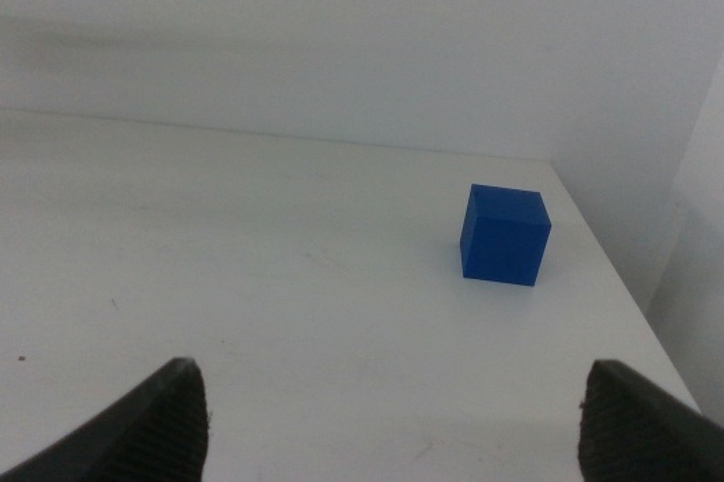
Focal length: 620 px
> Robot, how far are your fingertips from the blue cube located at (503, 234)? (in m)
0.326
